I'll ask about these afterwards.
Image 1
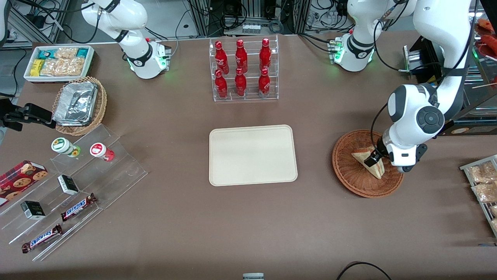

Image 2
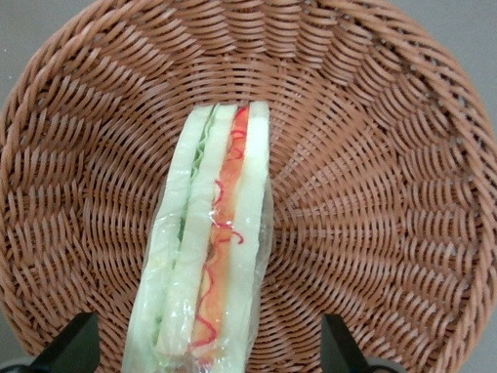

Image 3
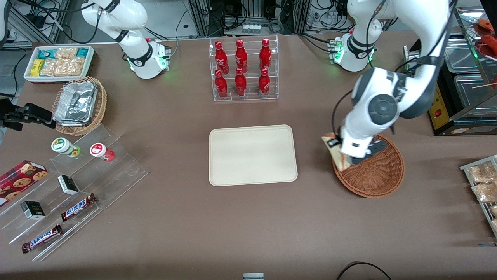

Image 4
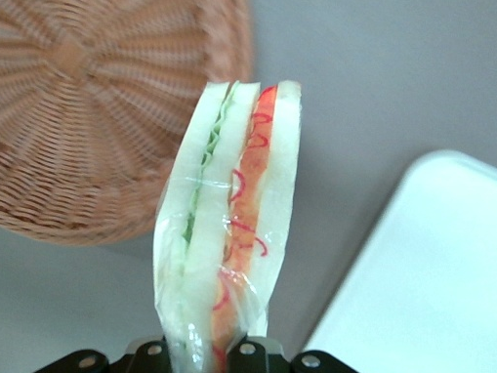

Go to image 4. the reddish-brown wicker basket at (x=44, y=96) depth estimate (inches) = 12.5
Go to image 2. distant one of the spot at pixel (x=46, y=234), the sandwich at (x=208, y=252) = spot at pixel (x=46, y=234)
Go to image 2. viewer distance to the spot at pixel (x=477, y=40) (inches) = 9.5
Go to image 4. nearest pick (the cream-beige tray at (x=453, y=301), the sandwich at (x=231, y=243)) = sandwich
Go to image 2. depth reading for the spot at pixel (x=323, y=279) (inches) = 10.0
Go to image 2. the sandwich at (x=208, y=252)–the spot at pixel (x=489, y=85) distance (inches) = 8.3
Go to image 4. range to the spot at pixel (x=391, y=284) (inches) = 13.9
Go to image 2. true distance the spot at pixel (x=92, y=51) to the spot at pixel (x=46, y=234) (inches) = 4.7
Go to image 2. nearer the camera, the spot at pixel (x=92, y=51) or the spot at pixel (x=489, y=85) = spot at pixel (x=92, y=51)
